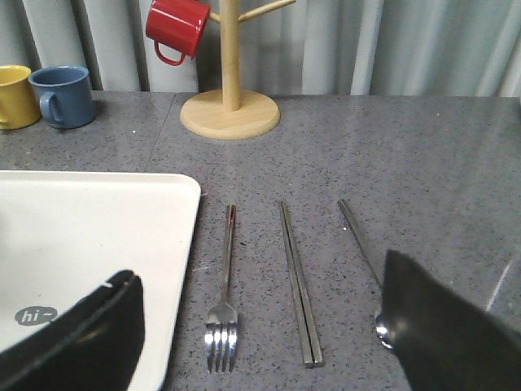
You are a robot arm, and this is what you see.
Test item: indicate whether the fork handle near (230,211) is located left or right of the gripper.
Left.
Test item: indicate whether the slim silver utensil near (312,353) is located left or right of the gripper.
Right.
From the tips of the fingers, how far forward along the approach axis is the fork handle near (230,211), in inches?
11.4 in.
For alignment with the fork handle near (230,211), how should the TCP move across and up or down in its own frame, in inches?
Left 1.3 in, then down 4.1 in.
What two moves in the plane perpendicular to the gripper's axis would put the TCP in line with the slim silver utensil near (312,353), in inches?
Right 1.4 in, then down 5.8 in.
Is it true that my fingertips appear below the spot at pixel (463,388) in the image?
No.
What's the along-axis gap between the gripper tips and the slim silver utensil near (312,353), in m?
0.137 m.
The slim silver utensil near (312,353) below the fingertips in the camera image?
Yes.
